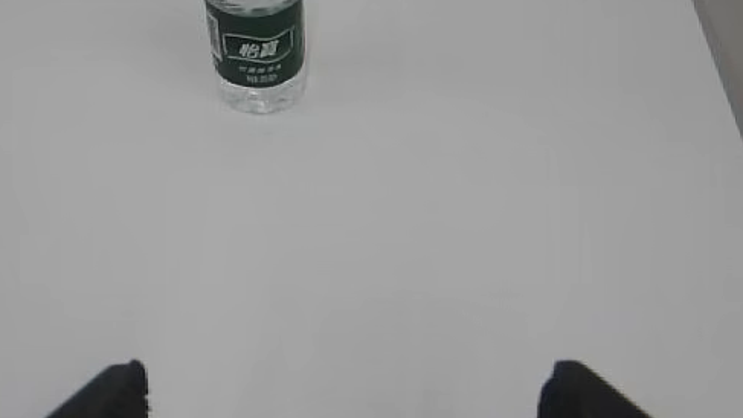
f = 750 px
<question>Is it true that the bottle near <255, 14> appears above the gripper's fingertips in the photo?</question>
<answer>Yes.</answer>
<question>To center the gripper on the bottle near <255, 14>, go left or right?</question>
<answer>Left.</answer>
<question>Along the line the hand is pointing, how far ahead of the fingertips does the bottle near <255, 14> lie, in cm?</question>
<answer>33.6 cm.</answer>
